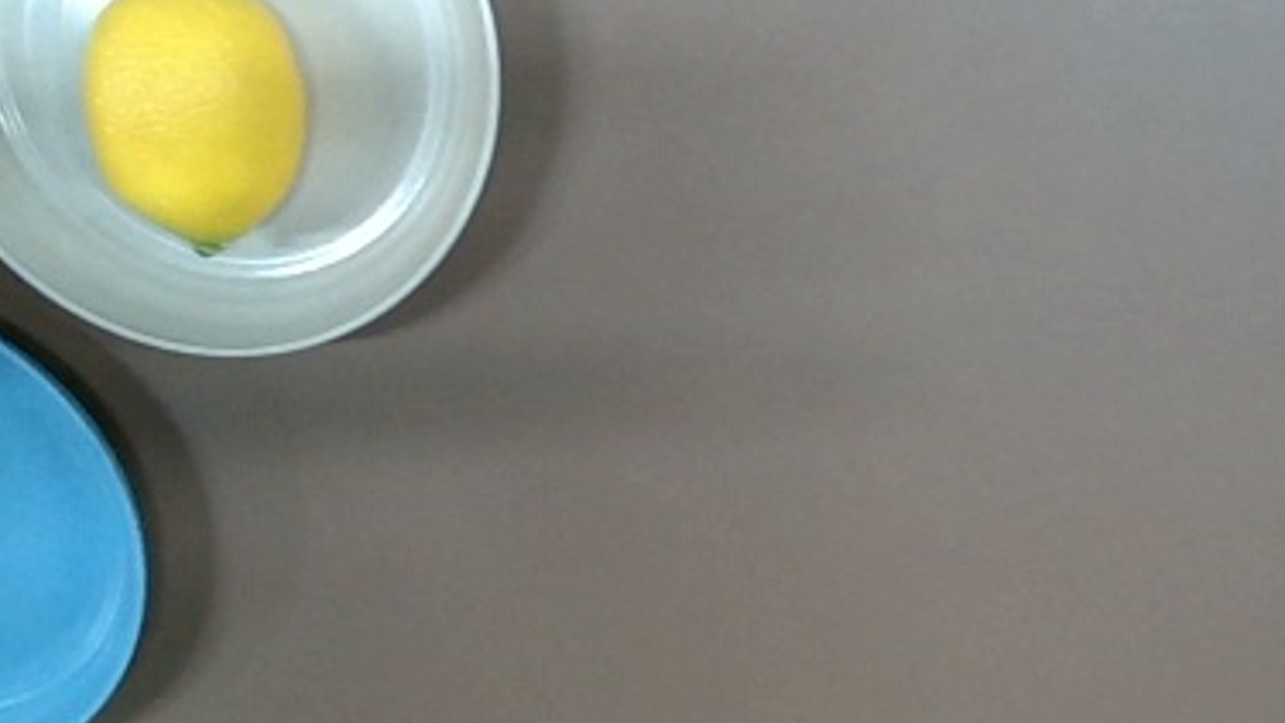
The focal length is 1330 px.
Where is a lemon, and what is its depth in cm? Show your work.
Location: (190, 77)
Edge pixels: (97, 155), (297, 56)
Size in the image = √((297 - 97)² + (155 - 56)²) = 223 px
True size ≈ 6.7 cm
Distance = focal length × true size / size in the image = 1330 × 6.7 / 223 = 40.0 cm
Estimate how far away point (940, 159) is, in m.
0.458
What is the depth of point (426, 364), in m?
0.480
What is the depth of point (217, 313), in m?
0.461
